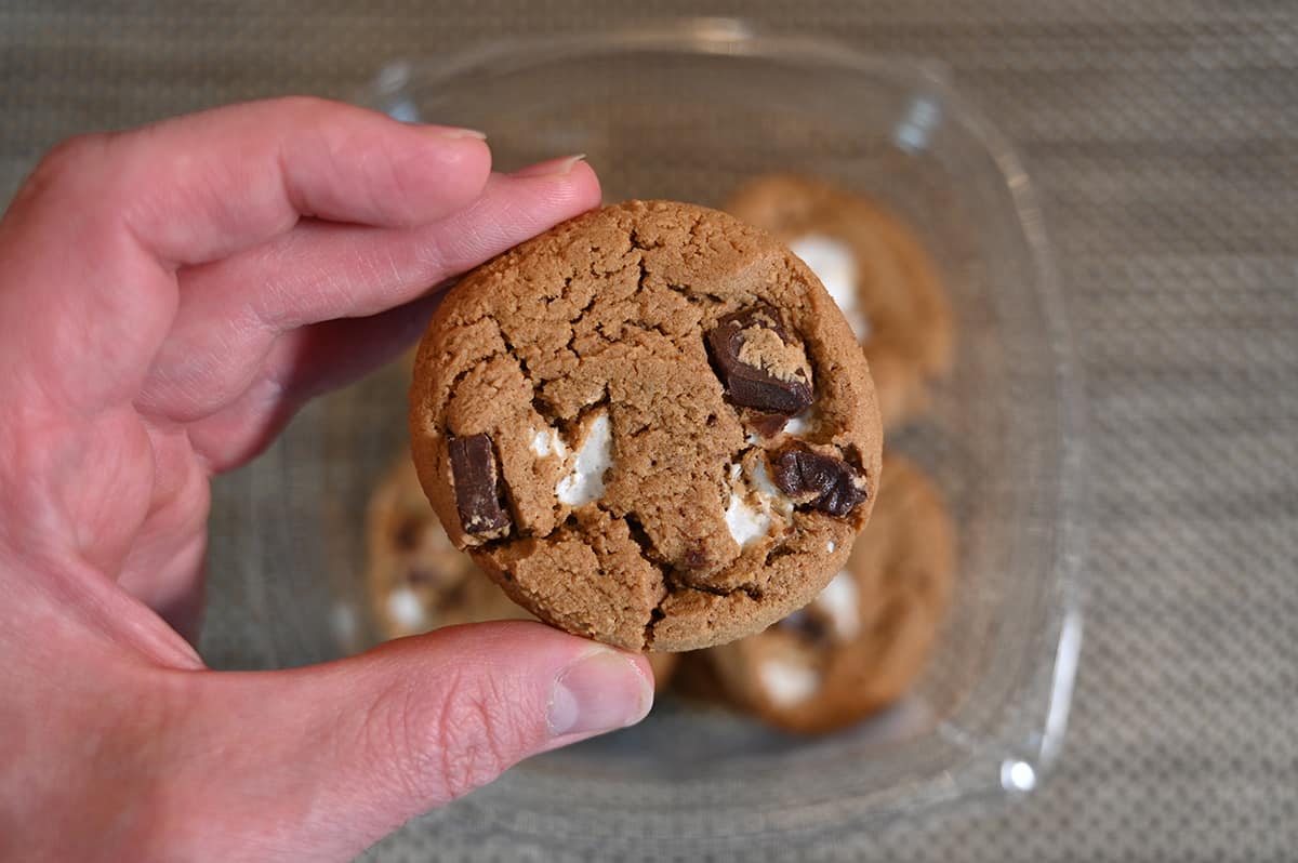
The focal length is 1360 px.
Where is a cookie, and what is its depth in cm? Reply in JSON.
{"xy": [648, 427], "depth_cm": 21.1}
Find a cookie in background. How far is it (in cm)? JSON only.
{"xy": [851, 622], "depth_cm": 32.7}
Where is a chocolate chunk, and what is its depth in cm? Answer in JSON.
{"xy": [752, 375], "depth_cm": 20.9}
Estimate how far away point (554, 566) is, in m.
0.21
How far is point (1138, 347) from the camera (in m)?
0.36
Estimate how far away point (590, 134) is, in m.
0.35
